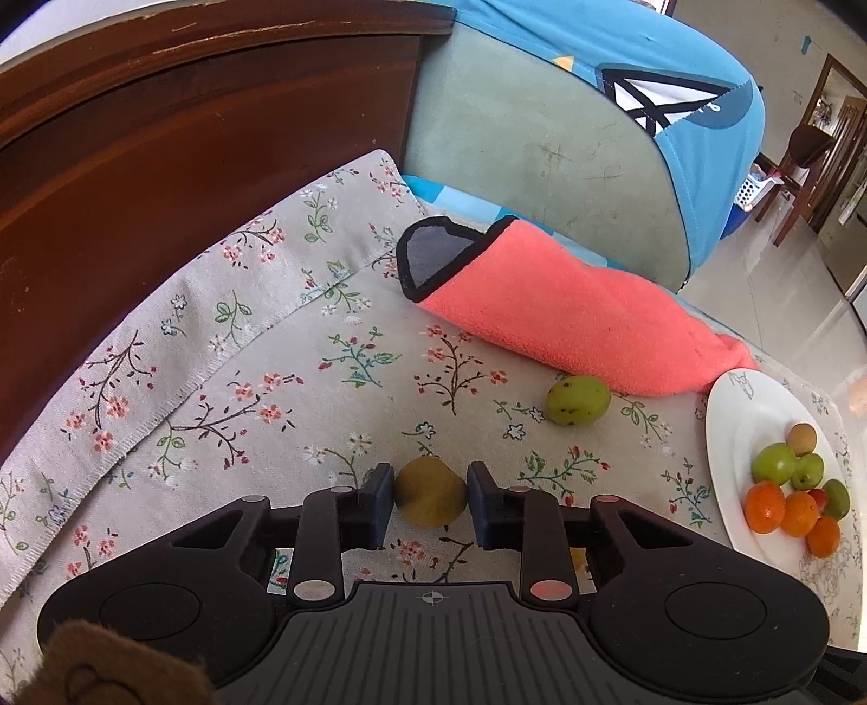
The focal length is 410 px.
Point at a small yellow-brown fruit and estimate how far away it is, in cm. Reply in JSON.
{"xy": [429, 498], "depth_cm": 14.1}
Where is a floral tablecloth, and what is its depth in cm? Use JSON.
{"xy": [260, 380], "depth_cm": 19.4}
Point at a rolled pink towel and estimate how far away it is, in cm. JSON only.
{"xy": [575, 320], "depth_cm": 23.2}
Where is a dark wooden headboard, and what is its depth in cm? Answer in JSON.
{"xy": [163, 163], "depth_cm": 14.6}
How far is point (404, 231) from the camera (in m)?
0.30
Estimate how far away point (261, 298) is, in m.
0.22
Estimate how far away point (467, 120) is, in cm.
33.0
